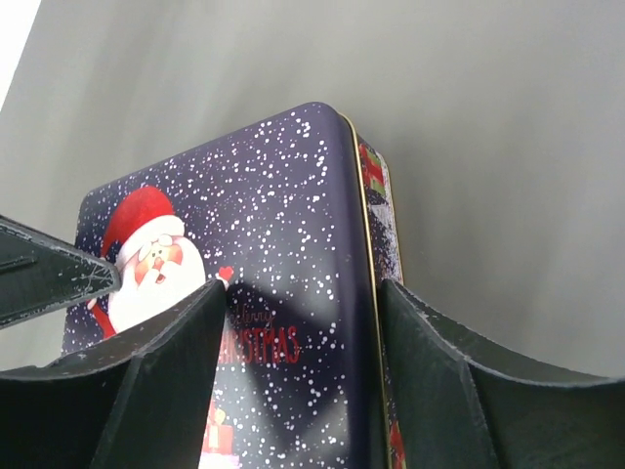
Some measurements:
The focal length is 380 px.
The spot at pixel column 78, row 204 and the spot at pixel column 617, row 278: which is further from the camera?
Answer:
the spot at pixel column 78, row 204
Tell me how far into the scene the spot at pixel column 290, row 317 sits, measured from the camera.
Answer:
12.7 centimeters
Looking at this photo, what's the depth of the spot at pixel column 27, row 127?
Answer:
43.2 centimeters
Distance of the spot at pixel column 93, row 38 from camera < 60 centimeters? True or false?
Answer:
true
